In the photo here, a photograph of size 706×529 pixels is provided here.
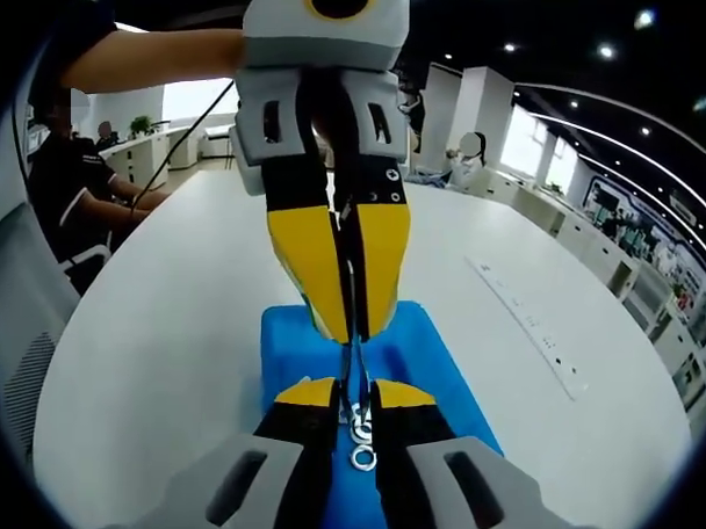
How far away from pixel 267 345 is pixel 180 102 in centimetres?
500.0

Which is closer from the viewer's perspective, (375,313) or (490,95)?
(375,313)

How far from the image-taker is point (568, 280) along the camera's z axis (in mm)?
419

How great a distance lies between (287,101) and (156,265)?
0.922 feet

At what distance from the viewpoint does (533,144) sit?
373.6 cm

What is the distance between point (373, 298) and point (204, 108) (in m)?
4.83

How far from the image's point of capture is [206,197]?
43.0 cm

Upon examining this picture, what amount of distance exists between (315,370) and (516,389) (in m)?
0.20

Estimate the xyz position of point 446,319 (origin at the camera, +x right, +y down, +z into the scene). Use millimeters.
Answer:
(105, 62, 257)

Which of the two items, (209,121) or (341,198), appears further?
(209,121)

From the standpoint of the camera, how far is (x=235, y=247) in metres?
0.30

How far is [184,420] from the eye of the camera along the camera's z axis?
4.59 inches

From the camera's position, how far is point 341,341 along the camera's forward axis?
7.7 centimetres

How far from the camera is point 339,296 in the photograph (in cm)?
7.7

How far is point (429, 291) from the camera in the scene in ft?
0.97

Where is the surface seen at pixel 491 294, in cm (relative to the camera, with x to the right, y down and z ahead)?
(20.3, 4.2, 31.7)

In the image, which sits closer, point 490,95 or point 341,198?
point 341,198

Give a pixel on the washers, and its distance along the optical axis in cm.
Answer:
(362, 441), 13.4 cm
